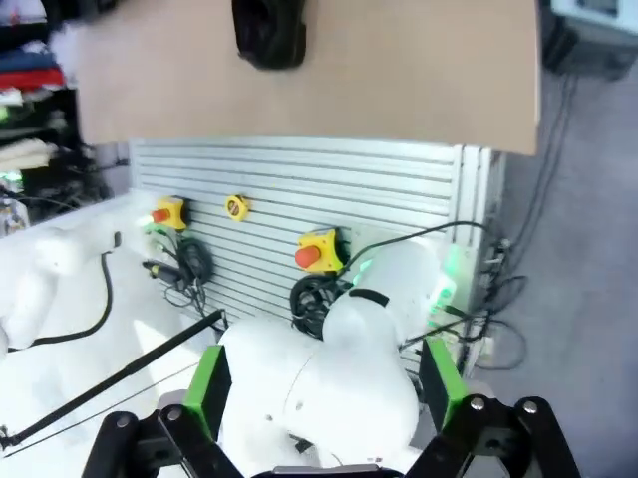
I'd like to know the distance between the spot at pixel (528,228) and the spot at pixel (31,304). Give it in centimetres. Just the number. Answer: 165.3
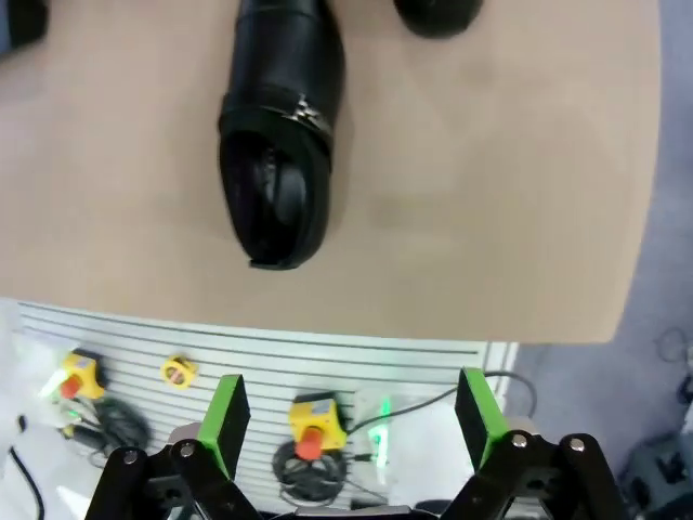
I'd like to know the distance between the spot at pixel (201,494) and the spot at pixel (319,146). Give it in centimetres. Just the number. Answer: 24.3
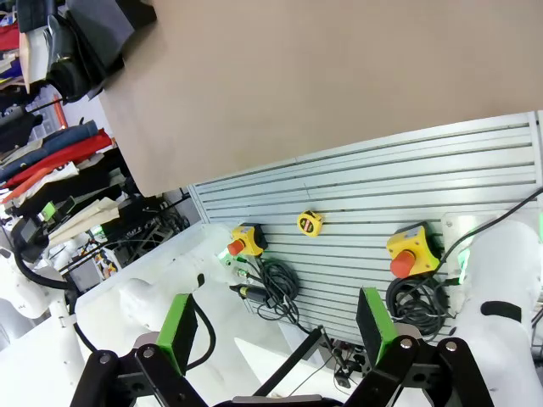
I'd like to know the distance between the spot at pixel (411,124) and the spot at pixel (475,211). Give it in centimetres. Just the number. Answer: 23.5
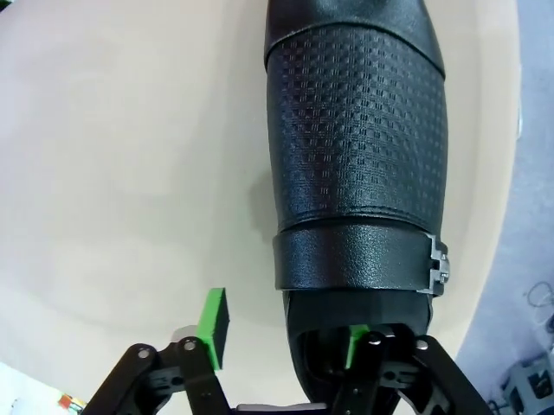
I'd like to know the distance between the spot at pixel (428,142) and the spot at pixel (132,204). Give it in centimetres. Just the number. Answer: 19.1
